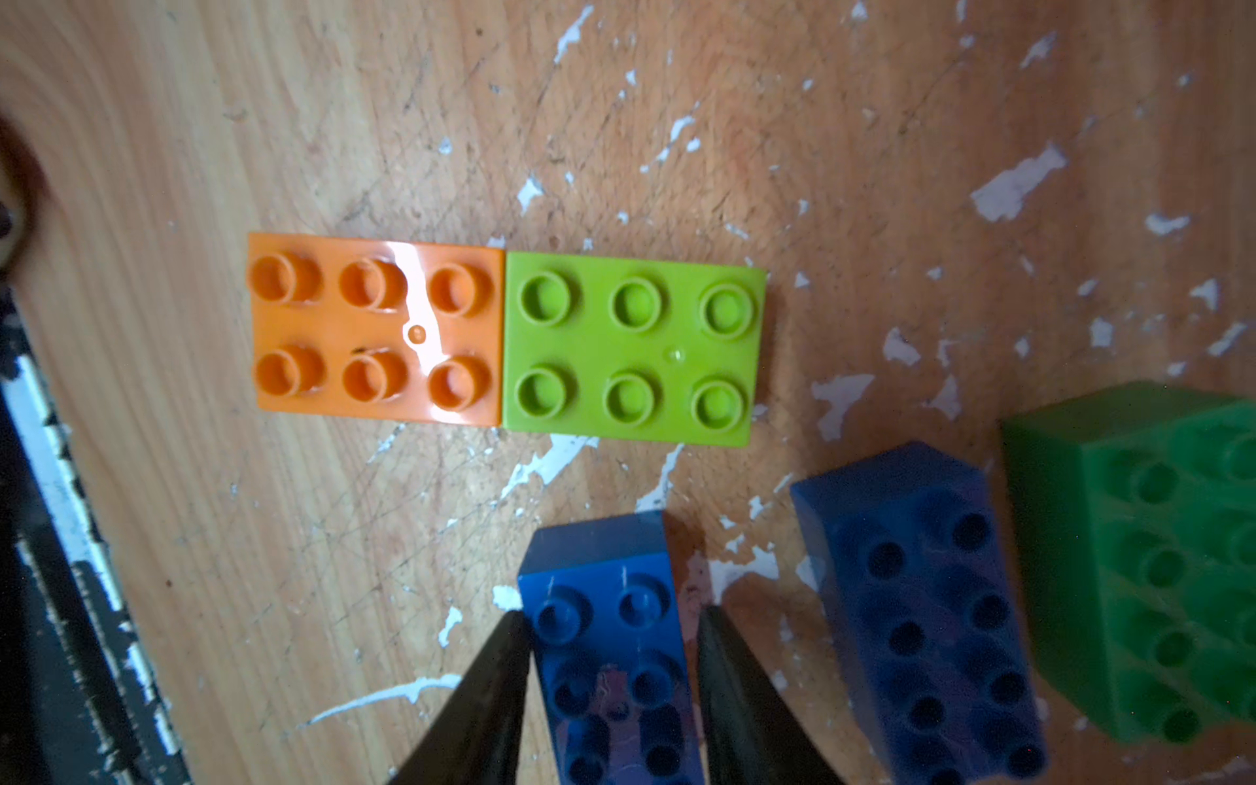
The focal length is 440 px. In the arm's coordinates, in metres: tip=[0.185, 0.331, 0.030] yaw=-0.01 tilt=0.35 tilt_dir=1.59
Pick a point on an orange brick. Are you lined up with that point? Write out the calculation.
Orange brick: at (377, 320)
Where the gripper would land: (619, 635)
Error right in the picture: about -0.048 m
Error up in the picture: about 0.063 m
Picture right, in the arm's axes = (cos(yaw), sin(yaw)) = (cos(-0.01), sin(-0.01)) = (1.000, -0.010)
Picture up, in the arm's axes = (-sin(yaw), cos(yaw)) = (0.010, 1.000)
Move = error right * picture right + error up * picture up = -0.048 * (1.000, -0.010) + 0.063 * (0.010, 1.000) = (-0.047, 0.063) m
Target = tip + move = (0.185, 0.331) + (-0.047, 0.063) = (0.138, 0.394) m
Distance to move = sqrt((-0.047)^2 + 0.063^2) = 0.079 m
Lined up (within 0.02 m)? 0.079 >= 0.02, so no
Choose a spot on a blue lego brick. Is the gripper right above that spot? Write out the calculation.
Blue lego brick: at (595, 574)
Where the gripper would land: (619, 635)
Error right in the picture: about -0.005 m
Error up in the picture: about 0.016 m
Picture right, in the arm's axes = (cos(yaw), sin(yaw)) = (cos(-0.01), sin(-0.01)) = (1.000, -0.010)
Picture up, in the arm's axes = (-sin(yaw), cos(yaw)) = (0.010, 1.000)
Move = error right * picture right + error up * picture up = -0.005 * (1.000, -0.010) + 0.016 * (0.010, 1.000) = (-0.005, 0.016) m
Target = tip + move = (0.185, 0.331) + (-0.005, 0.016) = (0.180, 0.347) m
Distance to move = sqrt((-0.005)^2 + 0.016^2) = 0.017 m
Lined up (within 0.02 m)? 0.017 < 0.02, so yes
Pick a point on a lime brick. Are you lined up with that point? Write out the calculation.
Lime brick: at (630, 336)
Where the gripper would land: (619, 635)
Error right in the picture: about 0.001 m
Error up in the picture: about 0.060 m
Picture right, in the arm's axes = (cos(yaw), sin(yaw)) = (cos(-0.01), sin(-0.01)) = (1.000, -0.010)
Picture up, in the arm's axes = (-sin(yaw), cos(yaw)) = (0.010, 1.000)
Move = error right * picture right + error up * picture up = 0.001 * (1.000, -0.010) + 0.060 * (0.010, 1.000) = (0.002, 0.060) m
Target = tip + move = (0.185, 0.331) + (0.002, 0.060) = (0.187, 0.391) m
Distance to move = sqrt(0.002^2 + 0.060^2) = 0.060 m
Lined up (within 0.02 m)? 0.060 >= 0.02, so no
